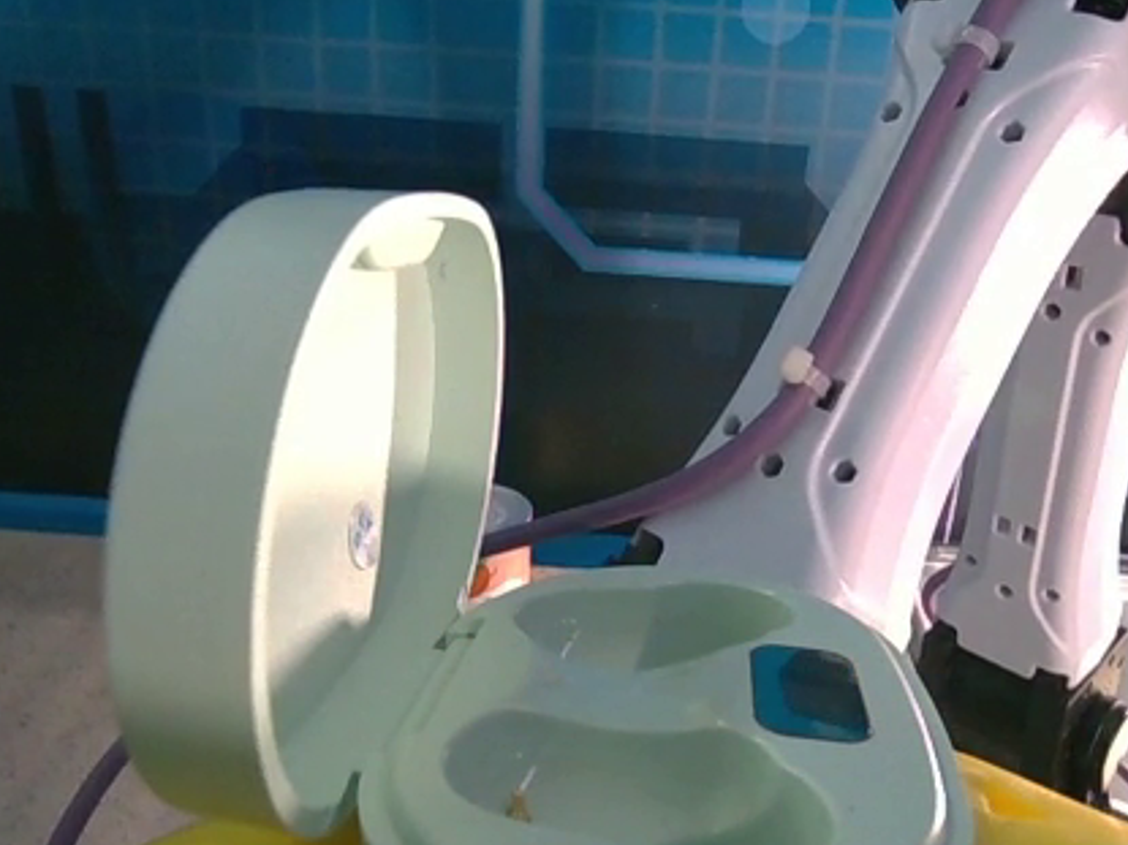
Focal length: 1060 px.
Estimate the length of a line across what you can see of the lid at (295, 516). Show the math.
Real size: about 3.9 cm
Edge pixels: (245, 820), (350, 190)
Apparent size = sqrt((350 - 245)^2 + (820 - 190)^2) = 639 px
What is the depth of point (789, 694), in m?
0.079
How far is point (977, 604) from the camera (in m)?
0.441
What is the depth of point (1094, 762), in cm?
44.0
